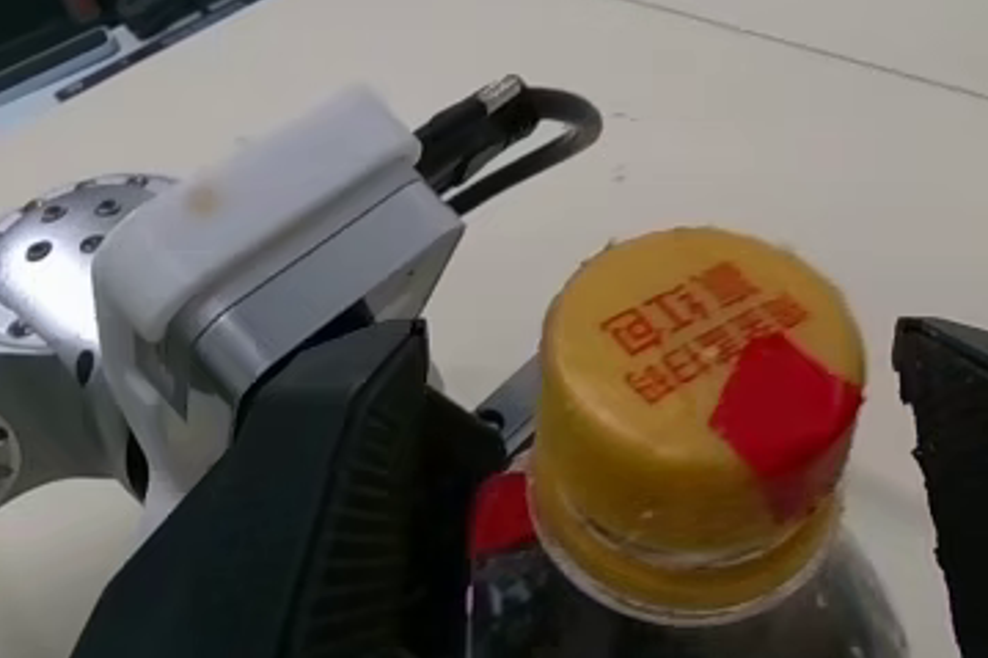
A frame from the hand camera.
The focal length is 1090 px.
the yellow cap camera distance (m): 0.086
the yellow cap measured width (m): 0.025
